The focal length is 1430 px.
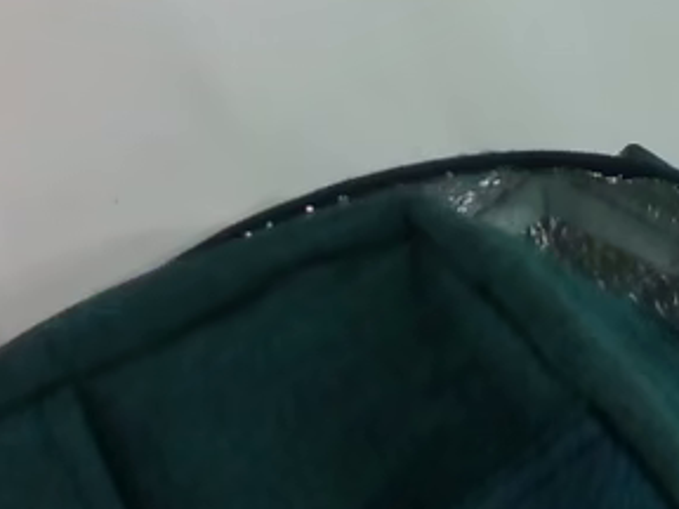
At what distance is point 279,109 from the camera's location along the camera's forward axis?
493 millimetres

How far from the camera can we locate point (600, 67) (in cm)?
67.7

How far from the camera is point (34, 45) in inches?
16.98

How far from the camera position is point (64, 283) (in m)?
0.394

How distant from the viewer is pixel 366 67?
54.3 centimetres

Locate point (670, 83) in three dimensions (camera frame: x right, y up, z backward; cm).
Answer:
(16.9, 8.8, -72.3)

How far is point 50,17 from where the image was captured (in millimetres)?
442

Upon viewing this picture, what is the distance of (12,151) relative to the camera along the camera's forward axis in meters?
0.405

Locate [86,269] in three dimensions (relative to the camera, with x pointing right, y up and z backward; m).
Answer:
(-0.069, -0.004, -0.401)

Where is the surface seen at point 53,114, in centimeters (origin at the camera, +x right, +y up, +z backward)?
(-8.2, 4.1, -42.3)

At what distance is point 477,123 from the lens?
1.886 feet

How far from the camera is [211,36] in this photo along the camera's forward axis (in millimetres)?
488
